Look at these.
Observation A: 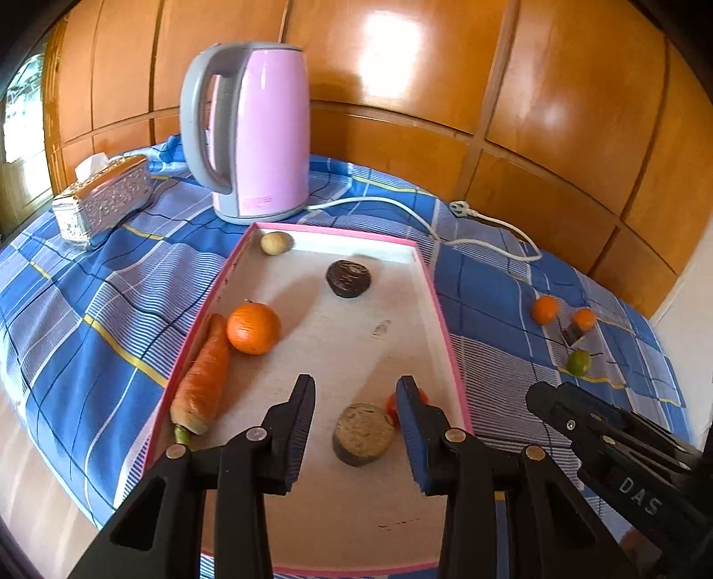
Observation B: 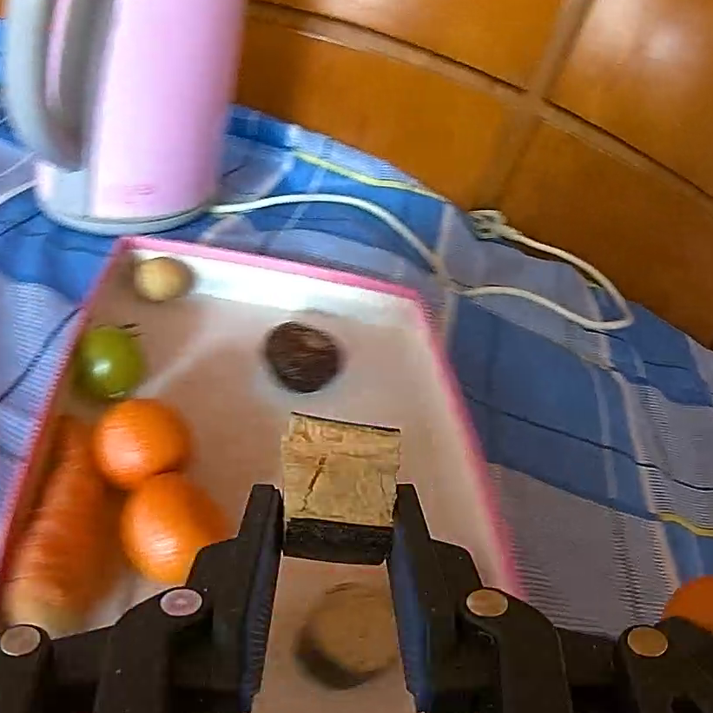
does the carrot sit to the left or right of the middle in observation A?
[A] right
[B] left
[B] left
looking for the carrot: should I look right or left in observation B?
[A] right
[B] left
[B] left
